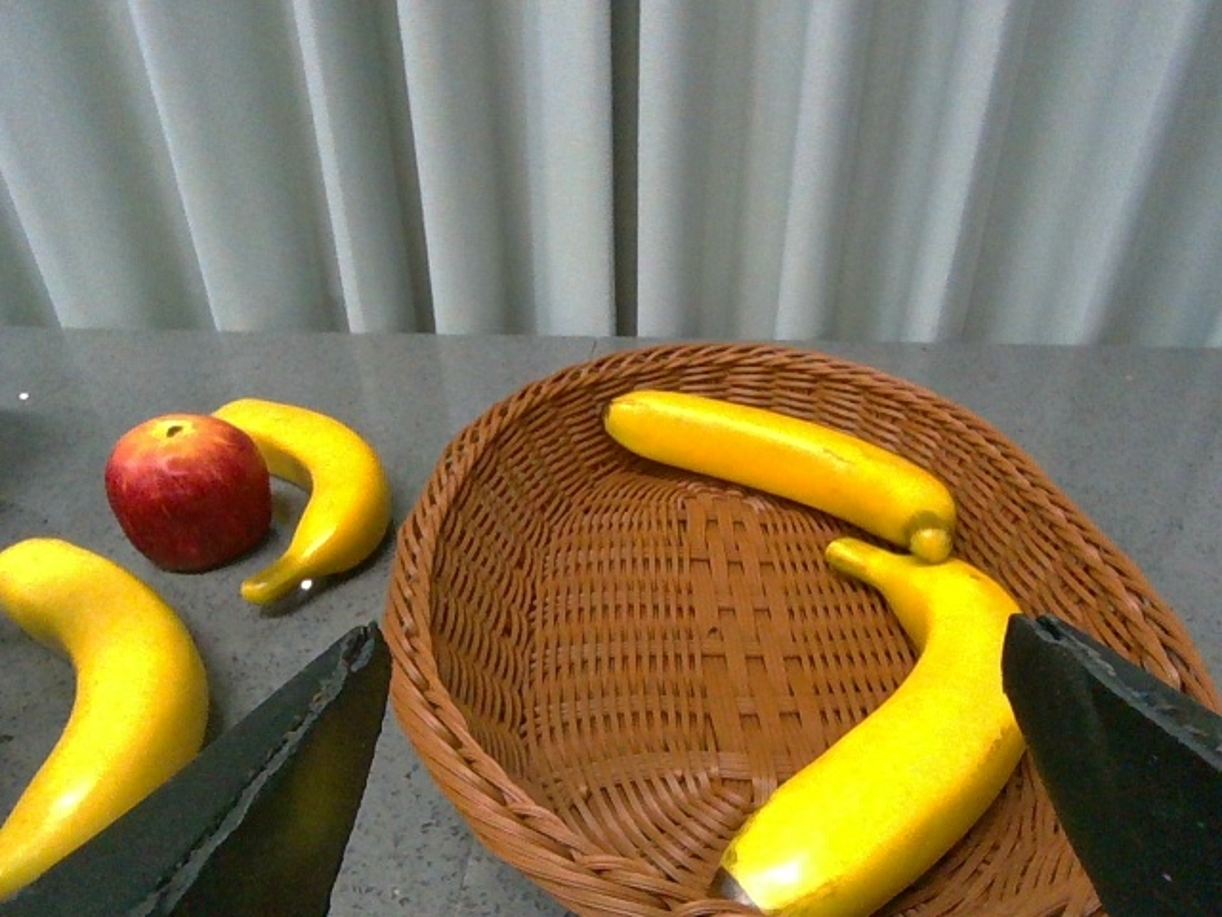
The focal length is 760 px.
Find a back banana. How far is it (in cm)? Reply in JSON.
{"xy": [774, 459], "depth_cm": 37.1}
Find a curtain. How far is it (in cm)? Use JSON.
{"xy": [573, 153], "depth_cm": 57.3}
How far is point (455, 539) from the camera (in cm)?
29.8
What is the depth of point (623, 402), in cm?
40.1
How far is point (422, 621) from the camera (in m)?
0.238
